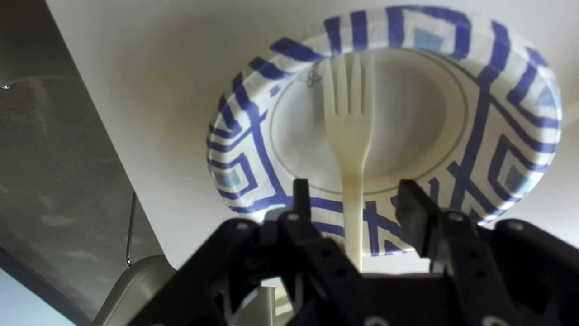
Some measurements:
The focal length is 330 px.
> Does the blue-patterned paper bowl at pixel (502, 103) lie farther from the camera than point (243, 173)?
No
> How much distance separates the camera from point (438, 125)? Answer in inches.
Looks like 6.8 inches.
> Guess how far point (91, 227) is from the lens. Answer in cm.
Depth: 160.3 centimeters.
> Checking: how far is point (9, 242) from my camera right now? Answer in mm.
I'd say 1775 millimeters.
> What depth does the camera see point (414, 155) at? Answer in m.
It's about 0.187 meters away.
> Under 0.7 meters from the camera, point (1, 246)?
No
